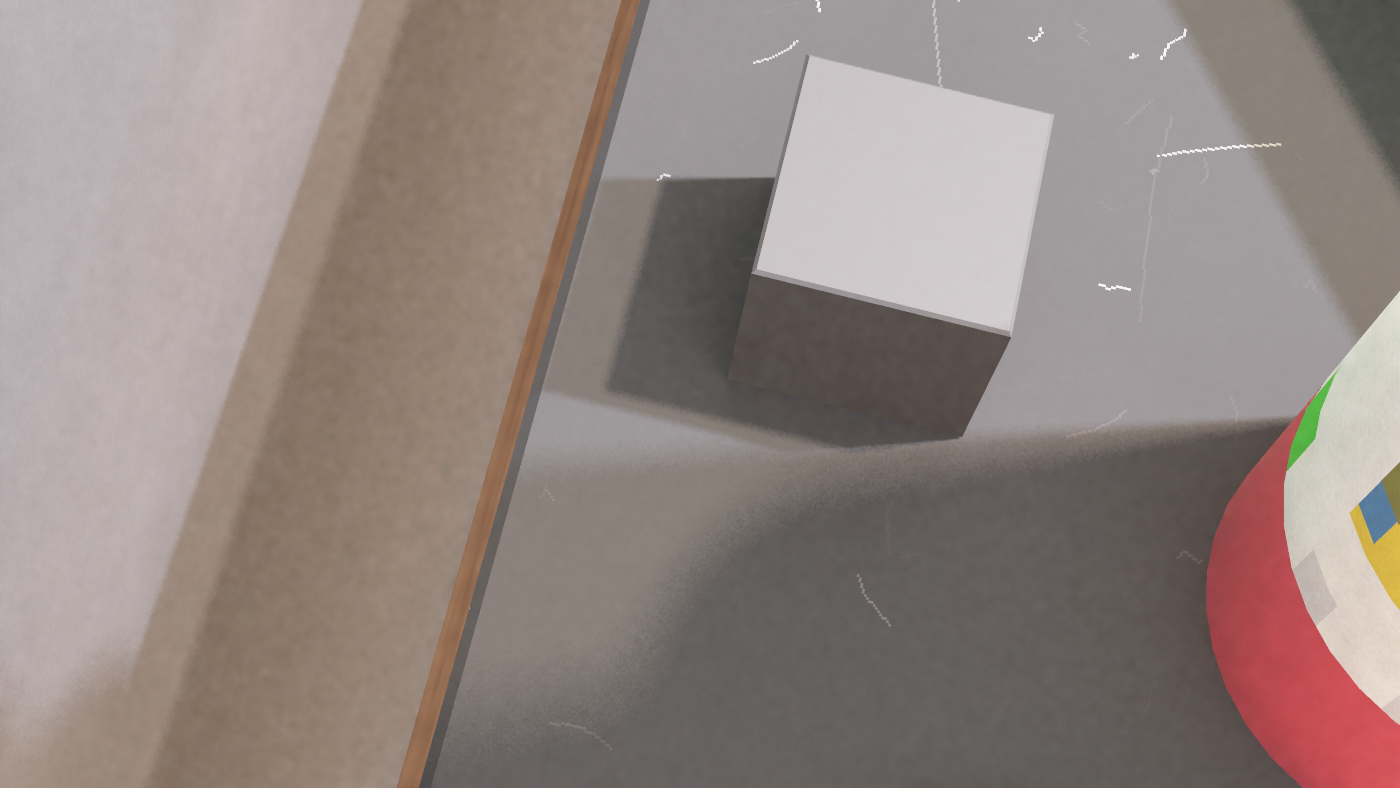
the spot at x=1067, y=492 distance from viewpoint: 372 mm
the spot at x=205, y=451 vs the spot at x=19, y=318 farther: the spot at x=205, y=451
camera-to-block at x=892, y=246 distance: 341 mm
more distant of the spot at x=1189, y=119 / the spot at x=966, y=319: the spot at x=1189, y=119
